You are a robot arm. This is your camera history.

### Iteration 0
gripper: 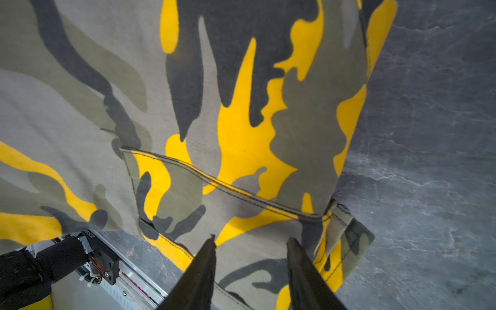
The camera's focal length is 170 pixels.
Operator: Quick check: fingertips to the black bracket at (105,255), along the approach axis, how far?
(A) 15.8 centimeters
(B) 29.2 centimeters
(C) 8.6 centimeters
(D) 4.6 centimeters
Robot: A
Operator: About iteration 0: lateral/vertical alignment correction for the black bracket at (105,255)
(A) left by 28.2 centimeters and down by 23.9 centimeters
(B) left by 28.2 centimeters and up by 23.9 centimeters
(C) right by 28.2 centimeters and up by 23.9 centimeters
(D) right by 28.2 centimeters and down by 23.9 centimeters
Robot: A

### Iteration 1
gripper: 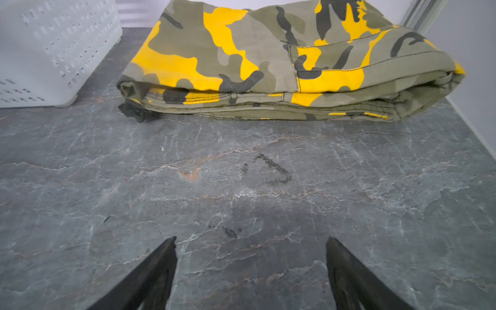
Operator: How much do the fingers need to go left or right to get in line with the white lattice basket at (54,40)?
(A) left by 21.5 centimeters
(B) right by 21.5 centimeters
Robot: A
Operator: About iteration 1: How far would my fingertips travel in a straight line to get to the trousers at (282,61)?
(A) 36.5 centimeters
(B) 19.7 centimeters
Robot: B
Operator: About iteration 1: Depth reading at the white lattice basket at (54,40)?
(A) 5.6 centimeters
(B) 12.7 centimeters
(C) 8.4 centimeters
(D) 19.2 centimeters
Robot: D
